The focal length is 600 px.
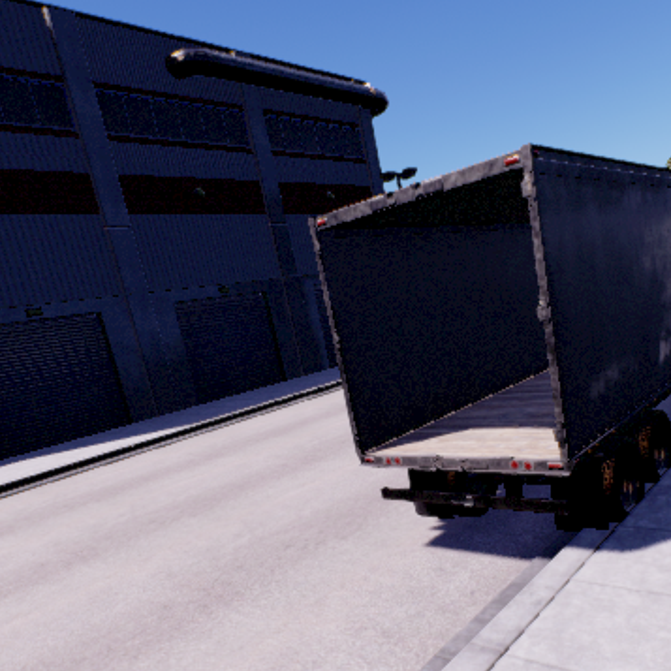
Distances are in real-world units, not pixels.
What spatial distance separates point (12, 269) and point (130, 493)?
41.1ft

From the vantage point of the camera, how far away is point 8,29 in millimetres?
24122

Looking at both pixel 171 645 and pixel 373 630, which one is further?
pixel 171 645

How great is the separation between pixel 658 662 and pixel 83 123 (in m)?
26.2

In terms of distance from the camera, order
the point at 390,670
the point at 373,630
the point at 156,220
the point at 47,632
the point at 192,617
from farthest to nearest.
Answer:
the point at 156,220, the point at 47,632, the point at 192,617, the point at 373,630, the point at 390,670

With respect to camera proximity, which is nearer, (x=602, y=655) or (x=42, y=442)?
(x=602, y=655)

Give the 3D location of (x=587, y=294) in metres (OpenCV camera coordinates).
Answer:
(2.47, -0.40, 5.75)

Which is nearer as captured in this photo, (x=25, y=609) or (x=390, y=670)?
(x=390, y=670)

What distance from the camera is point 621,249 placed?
6490mm

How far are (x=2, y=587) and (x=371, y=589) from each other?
6.01 meters

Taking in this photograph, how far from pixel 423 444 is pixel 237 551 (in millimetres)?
3367

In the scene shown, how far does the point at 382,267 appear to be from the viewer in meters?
7.79

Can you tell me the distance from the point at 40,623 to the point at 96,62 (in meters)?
23.6

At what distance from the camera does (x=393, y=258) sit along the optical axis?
26.1ft

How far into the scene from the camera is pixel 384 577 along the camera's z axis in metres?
6.51

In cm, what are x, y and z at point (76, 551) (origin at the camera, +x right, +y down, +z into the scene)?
(-422, 360, 1008)

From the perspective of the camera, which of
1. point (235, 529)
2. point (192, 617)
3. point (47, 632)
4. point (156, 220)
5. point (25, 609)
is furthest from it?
point (156, 220)

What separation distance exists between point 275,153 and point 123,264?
10.3 meters

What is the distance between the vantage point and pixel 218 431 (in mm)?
19970

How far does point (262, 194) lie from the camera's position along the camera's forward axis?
3081 centimetres

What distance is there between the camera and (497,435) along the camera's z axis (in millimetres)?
6661

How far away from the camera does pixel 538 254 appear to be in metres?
5.15

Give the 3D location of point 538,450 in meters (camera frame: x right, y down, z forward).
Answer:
(2.04, 1.14, 5.71)
